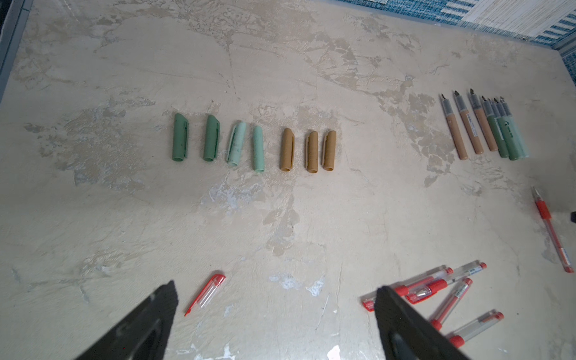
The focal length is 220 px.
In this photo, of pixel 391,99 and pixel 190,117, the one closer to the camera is pixel 190,117.
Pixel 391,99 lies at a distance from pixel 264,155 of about 258 millimetres.
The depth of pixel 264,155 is 297 millimetres.
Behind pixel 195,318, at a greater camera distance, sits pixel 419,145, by 155 millimetres.
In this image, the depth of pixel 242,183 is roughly 279 millimetres.
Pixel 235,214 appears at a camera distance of 267 millimetres.
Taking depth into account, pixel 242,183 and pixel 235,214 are 39 millimetres apart.
